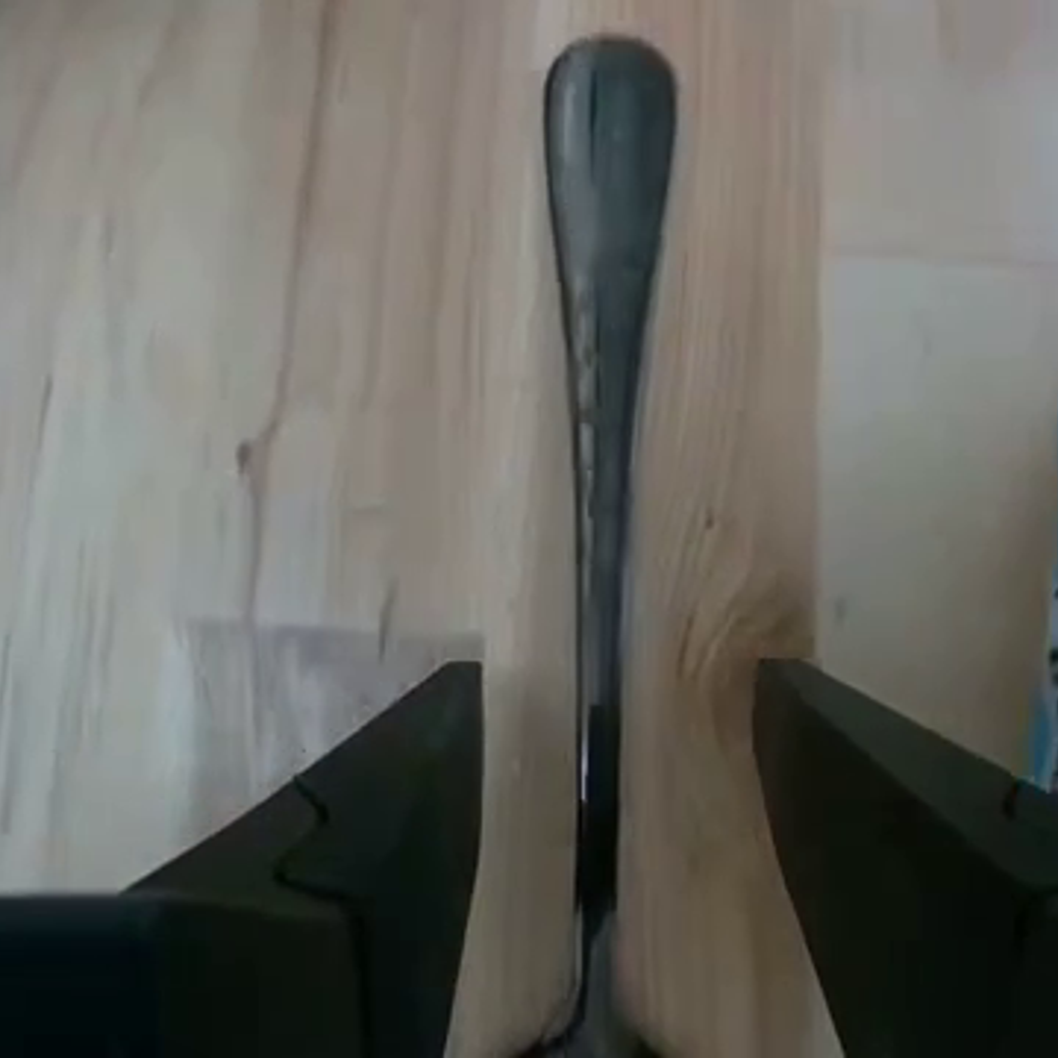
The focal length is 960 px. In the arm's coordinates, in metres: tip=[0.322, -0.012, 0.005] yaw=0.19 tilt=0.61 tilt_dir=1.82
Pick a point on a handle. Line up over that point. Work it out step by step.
Handle: pixel (603, 351)
Where the gripper would land: (629, 716)
Offset right in the picture ~ -0.002 m
Offset up in the picture ~ 0.051 m
Picture right, in the arm's axes = (cos(yaw), sin(yaw)) = (cos(0.19), sin(0.19)) = (0.982, 0.189)
Picture up, in the arm's axes = (-sin(yaw), cos(yaw)) = (-0.189, 0.982)
Move = offset right * picture right + offset up * picture up = -0.002 * (0.982, 0.189) + 0.051 * (-0.189, 0.982) = (-0.012, 0.050) m
New position = tip + move = (0.322, -0.012) + (-0.012, 0.050) = (0.310, 0.038) m
Distance to move = sqrt((-0.012)**2 + 0.050**2) = 0.051 m
Lined up before moving (within 0.02 m)? 0.051 >= 0.02, so no
